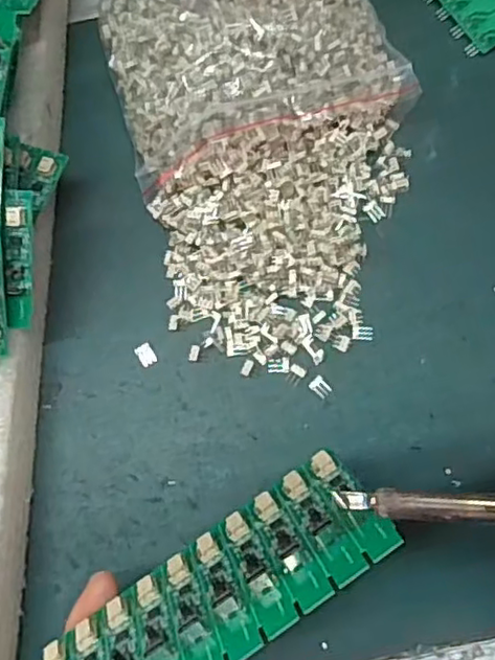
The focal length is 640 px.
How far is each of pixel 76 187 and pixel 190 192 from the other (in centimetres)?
6.7

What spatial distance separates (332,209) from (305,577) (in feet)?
0.610

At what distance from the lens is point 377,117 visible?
34.0 cm

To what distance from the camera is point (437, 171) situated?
341 mm

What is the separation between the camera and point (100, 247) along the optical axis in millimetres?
342

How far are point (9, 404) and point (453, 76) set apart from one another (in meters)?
0.293

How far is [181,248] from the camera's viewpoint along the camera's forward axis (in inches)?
13.18

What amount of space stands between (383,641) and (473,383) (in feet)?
0.407

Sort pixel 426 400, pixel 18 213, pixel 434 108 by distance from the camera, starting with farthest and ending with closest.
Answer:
pixel 434 108 > pixel 426 400 > pixel 18 213

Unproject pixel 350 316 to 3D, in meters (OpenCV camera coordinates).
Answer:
(0.052, -0.007, 0.324)

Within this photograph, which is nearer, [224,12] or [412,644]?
[412,644]

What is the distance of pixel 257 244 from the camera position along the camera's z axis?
0.325 meters

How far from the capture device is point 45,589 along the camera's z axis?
12.12 inches

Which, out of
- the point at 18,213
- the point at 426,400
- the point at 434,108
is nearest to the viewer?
the point at 18,213

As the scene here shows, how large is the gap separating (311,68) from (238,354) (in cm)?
15.6

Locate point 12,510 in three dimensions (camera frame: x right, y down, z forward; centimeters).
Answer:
(-10.5, 8.0, 29.2)

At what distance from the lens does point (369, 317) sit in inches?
12.83

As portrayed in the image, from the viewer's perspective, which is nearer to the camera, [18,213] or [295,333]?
[18,213]

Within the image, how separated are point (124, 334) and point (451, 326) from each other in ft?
0.545

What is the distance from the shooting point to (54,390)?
1.077ft

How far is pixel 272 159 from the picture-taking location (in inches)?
13.39

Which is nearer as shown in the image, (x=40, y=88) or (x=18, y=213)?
(x=18, y=213)

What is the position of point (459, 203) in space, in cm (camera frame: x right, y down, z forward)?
(11.2, -6.7, 33.7)
